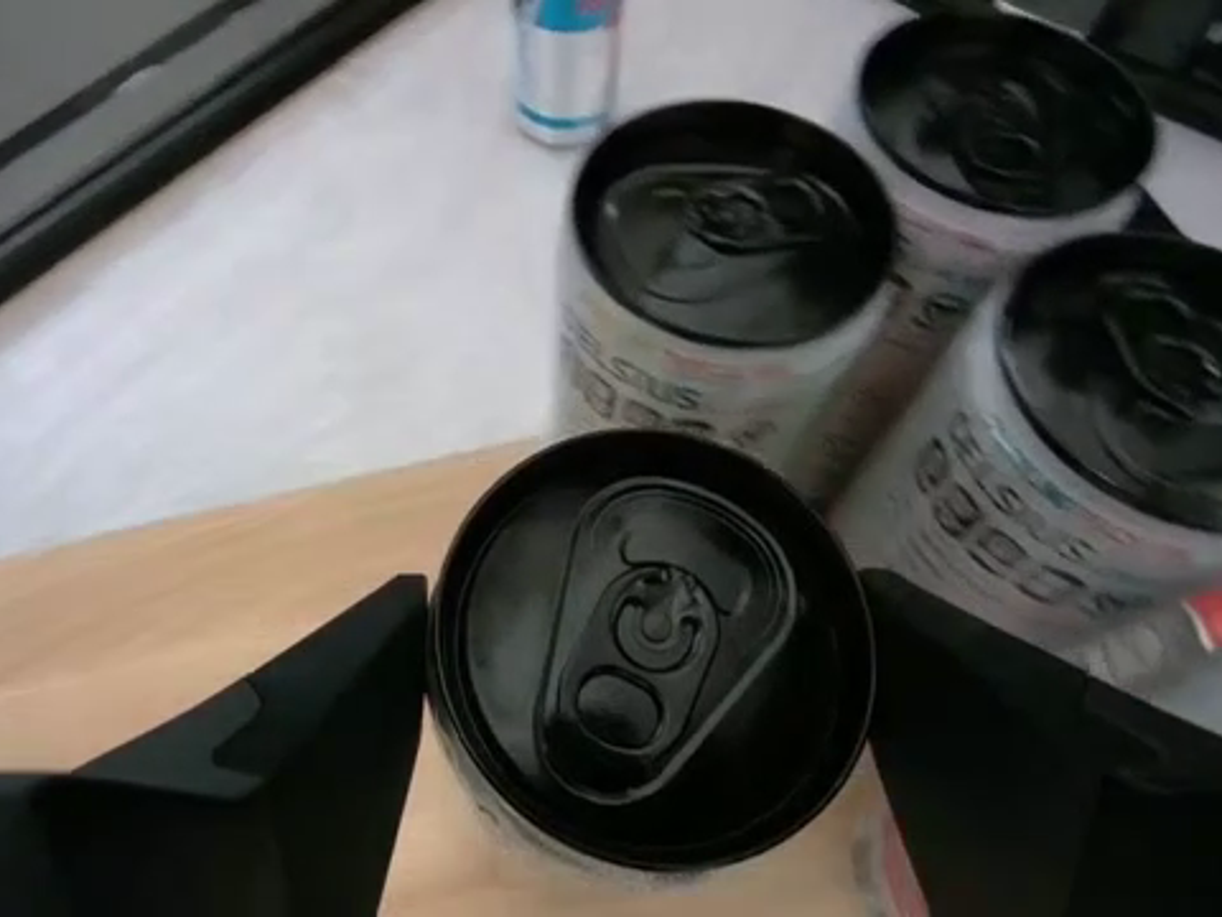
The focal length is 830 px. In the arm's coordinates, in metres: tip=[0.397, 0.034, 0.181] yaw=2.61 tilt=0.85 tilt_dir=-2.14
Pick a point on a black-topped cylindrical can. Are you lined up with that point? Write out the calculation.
Black-topped cylindrical can: at (647, 635)
Where the gripper would land if it went straight down: (623, 610)
Gap right in the image ~ 0.001 m
Gap up in the image ~ -0.006 m
Image right, in the arm's axes = (cos(yaw), sin(yaw)) = (cos(2.61), sin(2.61)) = (-0.862, 0.507)
Image up, in the arm's axes = (-sin(yaw), cos(yaw)) = (-0.507, -0.862)
Move = gap right * image right + gap up * image up = 0.001 * (-0.862, 0.507) + (-0.006) * (-0.507, -0.862) = (0.002, 0.006) m
Target = tip + move = (0.397, 0.034) + (0.002, 0.006) = (0.399, 0.040) m
Length of the move = sqrt(0.002**2 + 0.006**2) = 0.006 m
Lined up (within 0.02 m)? 0.006 < 0.02, so yes
